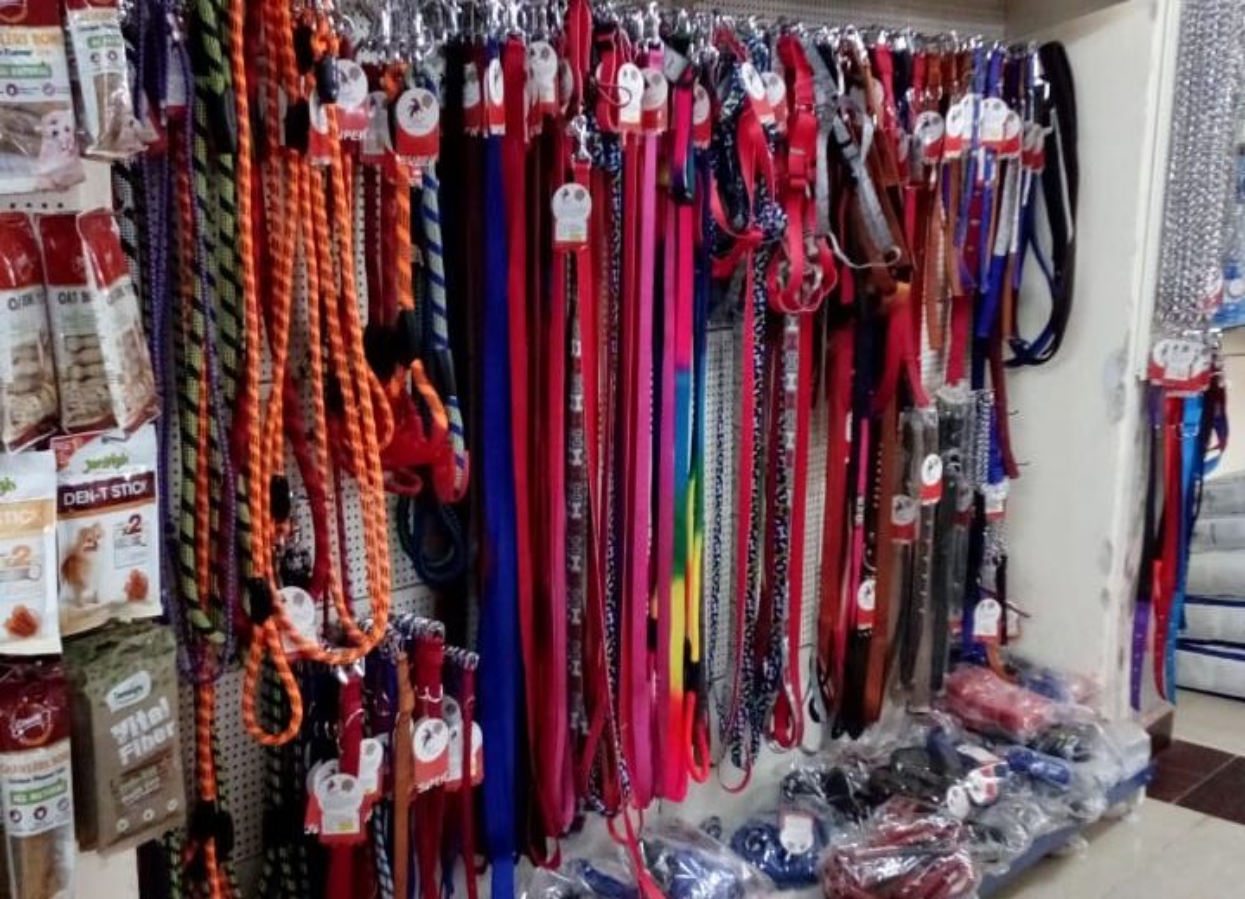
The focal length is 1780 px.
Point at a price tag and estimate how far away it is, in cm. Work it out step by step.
Pixel: (417, 128)
Endpoints: (417, 89), (421, 170)
Apparent span = sqrt((421 - 417)^2 + (170 - 89)^2) = 81 px
Actual span ≈ 9.6 cm
Distance from the camera = focal length * actual span / apparent span = 1780 * 9.6 / 81 = 211.0 cm
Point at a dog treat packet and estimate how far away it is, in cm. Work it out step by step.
Pixel: (125, 735)
Endpoints: (123, 624), (127, 846)
Apparent span = sqrt((127 - 123)^2 + (846 - 624)^2) = 222 px
Actual span ≈ 21.9 cm
Distance from the camera = focal length * actual span / apparent span = 1780 * 21.9 / 222 = 175.6 cm
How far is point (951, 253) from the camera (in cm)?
283.9
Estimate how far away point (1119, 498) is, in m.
3.027
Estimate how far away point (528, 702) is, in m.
2.361
